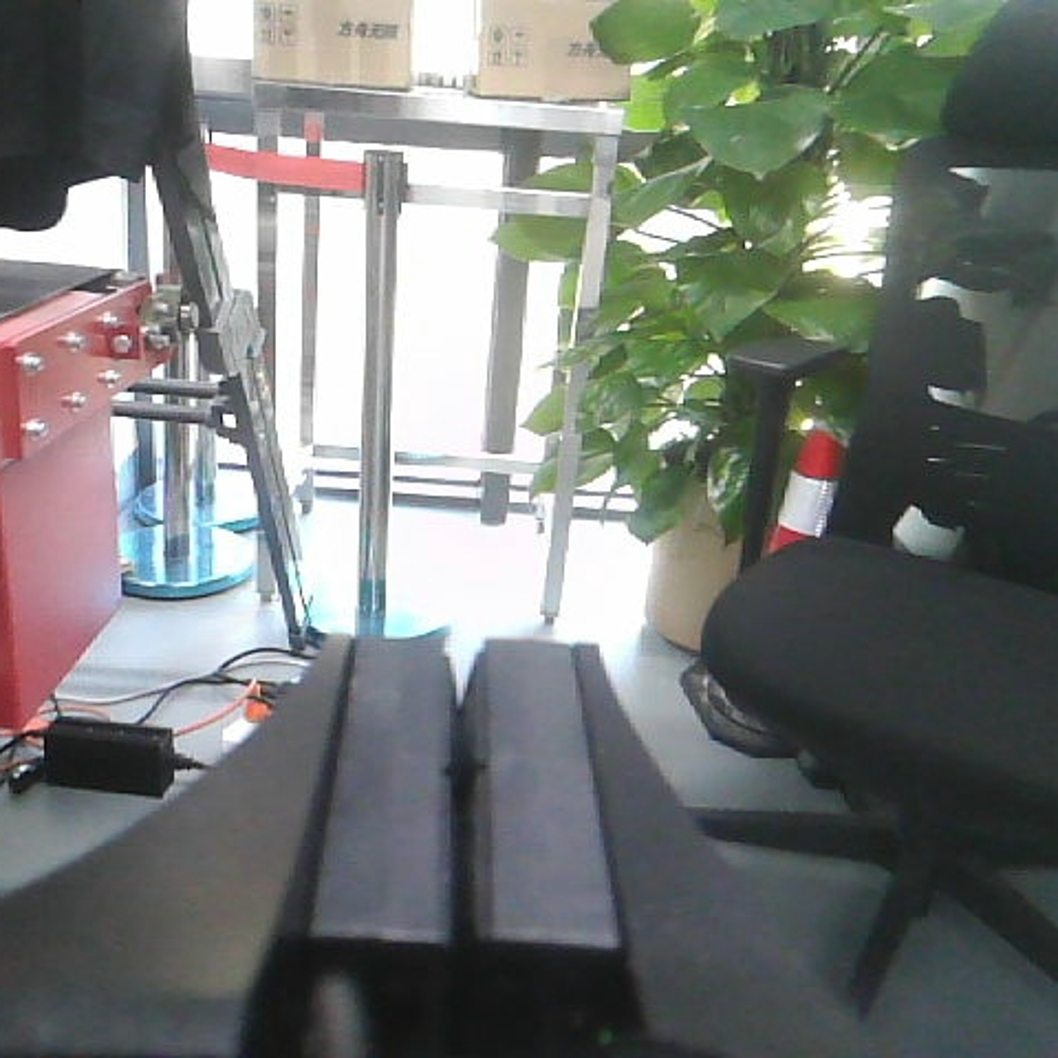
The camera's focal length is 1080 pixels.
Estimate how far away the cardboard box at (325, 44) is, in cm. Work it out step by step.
Physical span ≈ 24.6 cm
Opposite edges: (256, 44), (411, 44)
Span in pixels = 411 - 256 = 155 px
Depth = focal length * physical span / span in pixels = 1080 * 24.6 / 155 = 171.4 cm
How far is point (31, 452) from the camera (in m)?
0.906
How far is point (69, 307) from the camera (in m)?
0.972
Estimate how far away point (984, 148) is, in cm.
131.8
